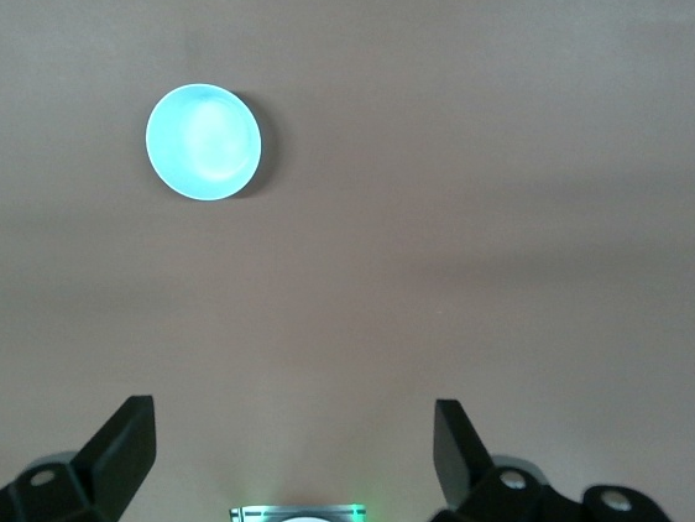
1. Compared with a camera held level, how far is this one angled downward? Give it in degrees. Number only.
70
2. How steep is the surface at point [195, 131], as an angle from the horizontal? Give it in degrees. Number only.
4
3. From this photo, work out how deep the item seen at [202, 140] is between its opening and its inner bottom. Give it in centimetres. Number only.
2.6
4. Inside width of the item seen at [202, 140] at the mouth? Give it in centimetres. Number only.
11.2
